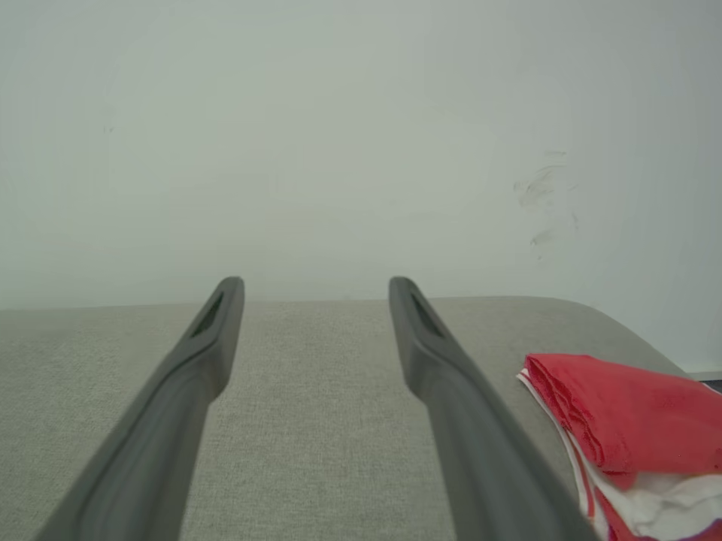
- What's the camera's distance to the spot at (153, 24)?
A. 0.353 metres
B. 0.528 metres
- B.
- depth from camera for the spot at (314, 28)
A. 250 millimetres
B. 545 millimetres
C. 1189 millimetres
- B.
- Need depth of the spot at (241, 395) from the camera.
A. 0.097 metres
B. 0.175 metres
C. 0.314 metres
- C.
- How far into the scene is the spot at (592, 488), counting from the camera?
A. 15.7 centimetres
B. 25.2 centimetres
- B.
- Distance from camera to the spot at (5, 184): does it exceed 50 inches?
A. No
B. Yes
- A.
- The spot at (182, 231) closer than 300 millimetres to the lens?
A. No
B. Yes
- A.
